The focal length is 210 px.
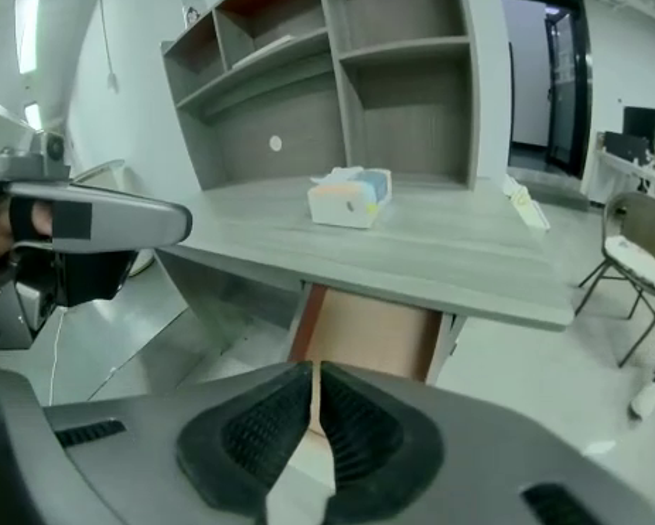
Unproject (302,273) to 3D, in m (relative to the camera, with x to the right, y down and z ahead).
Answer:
(-0.025, 0.011, 0.208)

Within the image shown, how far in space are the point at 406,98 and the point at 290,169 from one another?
1.289 ft

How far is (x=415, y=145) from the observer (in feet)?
1.485

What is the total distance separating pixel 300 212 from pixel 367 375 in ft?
0.925

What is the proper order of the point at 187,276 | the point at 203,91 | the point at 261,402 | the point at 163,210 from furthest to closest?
the point at 187,276, the point at 203,91, the point at 163,210, the point at 261,402

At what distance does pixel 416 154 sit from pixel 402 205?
0.827 feet

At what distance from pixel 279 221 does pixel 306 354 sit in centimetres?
20.8

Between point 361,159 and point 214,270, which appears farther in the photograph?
point 214,270

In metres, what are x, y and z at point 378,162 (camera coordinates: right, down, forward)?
(0.133, -0.258, 0.514)

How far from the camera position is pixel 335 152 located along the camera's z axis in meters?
0.548

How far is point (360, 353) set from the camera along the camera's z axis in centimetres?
28.9

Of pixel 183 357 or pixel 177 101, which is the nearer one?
pixel 177 101

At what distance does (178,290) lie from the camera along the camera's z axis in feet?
2.244

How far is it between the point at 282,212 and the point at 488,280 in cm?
30.0

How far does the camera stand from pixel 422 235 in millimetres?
228

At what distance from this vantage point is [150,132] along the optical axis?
0.864 meters

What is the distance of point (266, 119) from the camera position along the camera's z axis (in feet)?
1.888

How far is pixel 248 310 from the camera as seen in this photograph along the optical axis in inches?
32.33

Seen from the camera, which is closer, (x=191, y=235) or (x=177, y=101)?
(x=191, y=235)

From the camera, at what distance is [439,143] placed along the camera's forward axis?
42.5 cm

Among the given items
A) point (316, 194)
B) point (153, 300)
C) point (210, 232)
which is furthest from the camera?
point (153, 300)

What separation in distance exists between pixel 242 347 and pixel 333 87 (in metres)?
1.064

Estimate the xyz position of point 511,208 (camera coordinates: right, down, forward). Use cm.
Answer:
(28.3, -8.2, 26.8)
